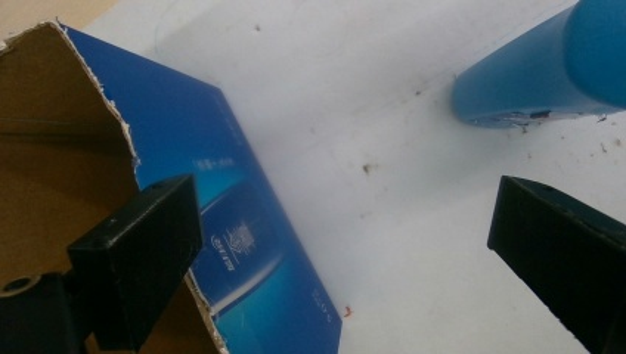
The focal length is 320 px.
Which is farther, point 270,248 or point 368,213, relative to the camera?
point 368,213

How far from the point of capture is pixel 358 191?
28.4cm

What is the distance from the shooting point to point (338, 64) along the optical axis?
274mm

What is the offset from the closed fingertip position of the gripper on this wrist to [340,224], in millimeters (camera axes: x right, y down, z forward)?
(15, 36, 177)

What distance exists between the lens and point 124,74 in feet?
0.522

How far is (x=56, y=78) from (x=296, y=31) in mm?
177

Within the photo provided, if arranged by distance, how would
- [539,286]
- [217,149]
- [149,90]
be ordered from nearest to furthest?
[539,286], [149,90], [217,149]

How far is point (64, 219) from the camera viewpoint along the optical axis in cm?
20.2

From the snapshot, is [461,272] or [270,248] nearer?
[270,248]

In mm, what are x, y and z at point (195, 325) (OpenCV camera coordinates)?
(-89, 112, 241)

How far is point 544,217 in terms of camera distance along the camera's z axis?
0.072 metres

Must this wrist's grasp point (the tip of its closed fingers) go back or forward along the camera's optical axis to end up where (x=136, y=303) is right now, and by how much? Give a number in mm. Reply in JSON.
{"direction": "back", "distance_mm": 48}

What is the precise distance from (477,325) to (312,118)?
235 mm

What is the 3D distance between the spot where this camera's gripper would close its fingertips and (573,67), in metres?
0.096

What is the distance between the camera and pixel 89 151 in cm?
24.2

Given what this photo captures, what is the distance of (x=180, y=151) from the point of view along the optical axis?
17.7cm

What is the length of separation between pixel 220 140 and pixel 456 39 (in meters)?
0.204

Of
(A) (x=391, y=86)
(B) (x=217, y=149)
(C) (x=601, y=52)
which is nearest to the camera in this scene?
(C) (x=601, y=52)

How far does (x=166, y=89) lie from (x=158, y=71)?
1.2 centimetres

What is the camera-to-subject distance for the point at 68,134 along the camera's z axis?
0.745ft

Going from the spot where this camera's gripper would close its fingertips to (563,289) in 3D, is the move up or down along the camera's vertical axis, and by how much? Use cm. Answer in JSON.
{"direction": "down", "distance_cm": 1.7}

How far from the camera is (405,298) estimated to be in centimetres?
28.9

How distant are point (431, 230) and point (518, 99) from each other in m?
0.146

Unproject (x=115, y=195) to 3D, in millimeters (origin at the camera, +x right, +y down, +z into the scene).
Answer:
(-154, 14, 249)

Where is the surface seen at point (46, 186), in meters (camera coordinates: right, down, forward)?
(-0.168, 0.006, 0.200)

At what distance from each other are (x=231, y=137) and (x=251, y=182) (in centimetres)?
4.0
